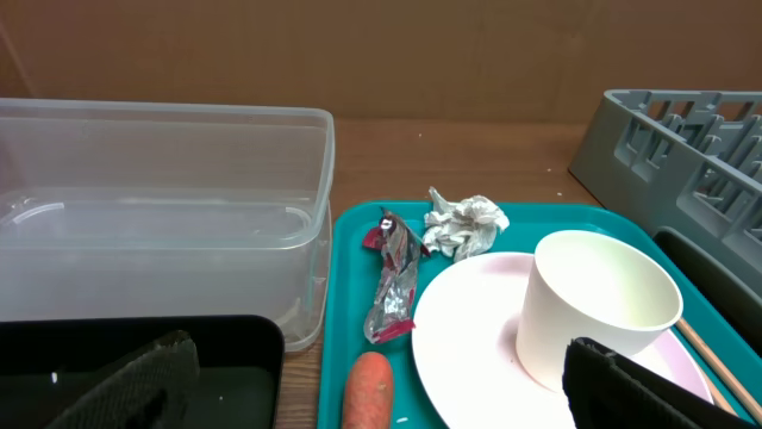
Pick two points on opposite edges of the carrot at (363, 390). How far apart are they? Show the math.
True size: about 2.7 cm
Edge pixels: (345, 389), (392, 392)
Size in the image = sqrt((392 - 345)^2 + (392 - 389)^2) = 47 px
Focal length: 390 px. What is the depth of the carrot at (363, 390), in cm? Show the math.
Depth = focal length * true size / size in the image = 390 * 2.7 / 47 = 22.4 cm
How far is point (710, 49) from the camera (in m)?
0.578
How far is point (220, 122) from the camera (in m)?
0.345
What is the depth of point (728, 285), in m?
0.308
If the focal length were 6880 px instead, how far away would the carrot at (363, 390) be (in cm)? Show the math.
Depth = focal length * true size / size in the image = 6880 * 2.7 / 47 = 395.2 cm
